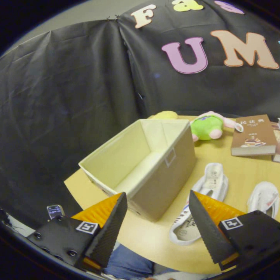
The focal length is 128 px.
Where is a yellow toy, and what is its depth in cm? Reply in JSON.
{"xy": [163, 115], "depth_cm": 64.8}
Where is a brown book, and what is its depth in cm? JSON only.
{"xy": [253, 136], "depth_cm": 36.8}
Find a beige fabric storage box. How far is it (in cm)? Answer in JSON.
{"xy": [154, 167], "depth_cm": 21.7}
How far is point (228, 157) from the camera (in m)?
0.40
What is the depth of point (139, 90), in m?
1.00
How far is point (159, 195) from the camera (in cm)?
24.6
